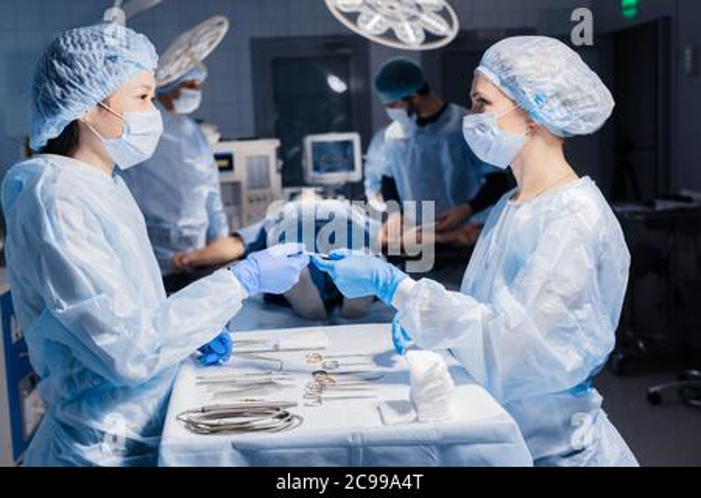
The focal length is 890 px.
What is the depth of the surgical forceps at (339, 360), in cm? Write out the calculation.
Opposite edges: (306, 361), (373, 363)
Real size ≈ 11.1 cm
Apparent size = √((373 - 306)² + (363 - 361)²) = 67 px
Depth = focal length · real size / apparent size = 890 · 11.1 / 67 = 147.4 cm
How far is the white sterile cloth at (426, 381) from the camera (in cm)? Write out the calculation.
Opposite edges: (427, 350), (436, 421)
Real size ≈ 9.4 cm
Apparent size = √((436 - 427)² + (421 - 350)²) = 72 px
Depth = focal length · real size / apparent size = 890 · 9.4 / 72 = 116.2 cm
